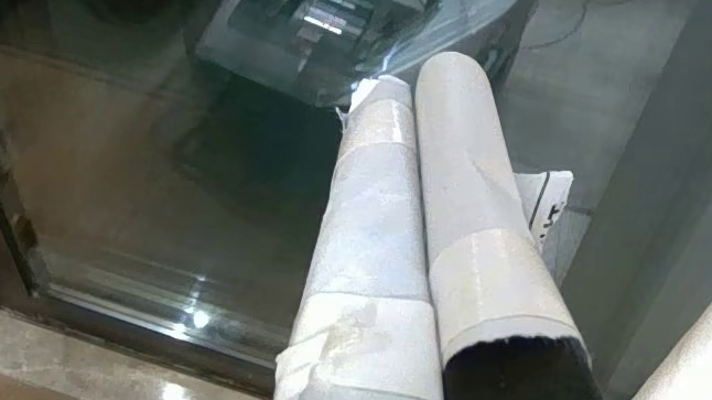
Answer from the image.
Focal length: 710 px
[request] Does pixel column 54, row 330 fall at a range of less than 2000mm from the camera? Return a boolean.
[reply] true
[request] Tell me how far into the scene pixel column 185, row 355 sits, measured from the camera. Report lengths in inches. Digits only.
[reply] 39.0
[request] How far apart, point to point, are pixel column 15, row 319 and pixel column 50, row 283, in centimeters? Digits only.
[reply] 8.9
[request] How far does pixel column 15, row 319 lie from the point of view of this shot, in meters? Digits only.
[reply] 1.054
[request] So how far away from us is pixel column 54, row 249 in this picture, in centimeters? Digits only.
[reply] 96.2
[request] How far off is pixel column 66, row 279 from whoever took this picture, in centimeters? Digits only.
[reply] 101.3
